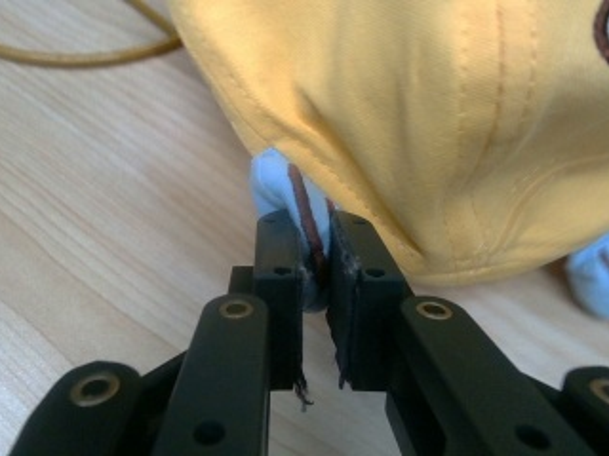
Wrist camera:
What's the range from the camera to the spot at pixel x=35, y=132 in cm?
16.0
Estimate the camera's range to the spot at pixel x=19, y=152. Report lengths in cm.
15.4
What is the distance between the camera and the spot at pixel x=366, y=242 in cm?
9.0
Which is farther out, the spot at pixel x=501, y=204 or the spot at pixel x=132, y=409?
spot at pixel x=501, y=204
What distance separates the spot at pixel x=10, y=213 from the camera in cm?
14.1
